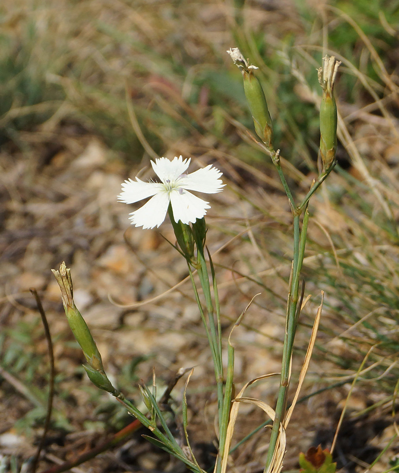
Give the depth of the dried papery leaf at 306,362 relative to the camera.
That's 19.6cm.
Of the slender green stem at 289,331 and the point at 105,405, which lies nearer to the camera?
The slender green stem at 289,331 is nearer.
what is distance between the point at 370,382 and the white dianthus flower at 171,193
That's roughly 11.4cm.
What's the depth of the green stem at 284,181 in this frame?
Looks like 17.5cm.
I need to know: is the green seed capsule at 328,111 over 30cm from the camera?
no
